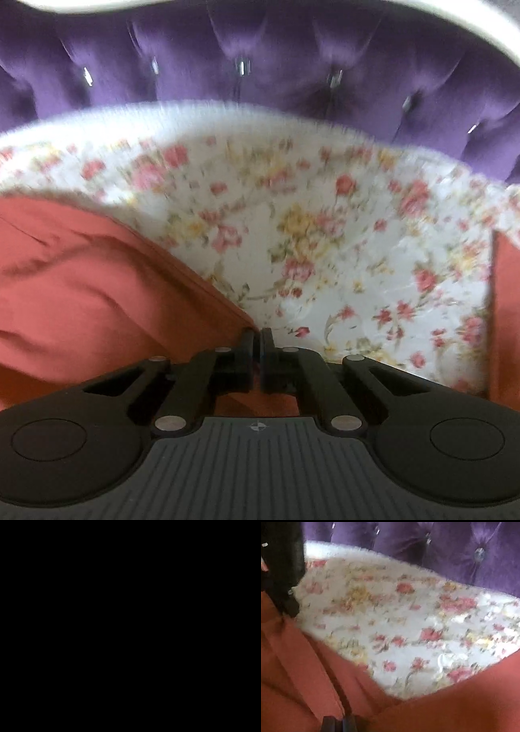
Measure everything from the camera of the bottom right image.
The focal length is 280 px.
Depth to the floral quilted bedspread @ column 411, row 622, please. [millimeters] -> 345 millimeters
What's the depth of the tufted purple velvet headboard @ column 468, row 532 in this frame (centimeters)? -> 42.9 centimeters
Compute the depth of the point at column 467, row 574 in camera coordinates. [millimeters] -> 453 millimeters
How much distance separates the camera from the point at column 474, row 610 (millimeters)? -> 382 millimeters
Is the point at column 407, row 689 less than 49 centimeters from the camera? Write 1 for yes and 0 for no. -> 1
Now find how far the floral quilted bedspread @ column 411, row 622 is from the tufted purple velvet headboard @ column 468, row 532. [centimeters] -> 19.9 centimeters
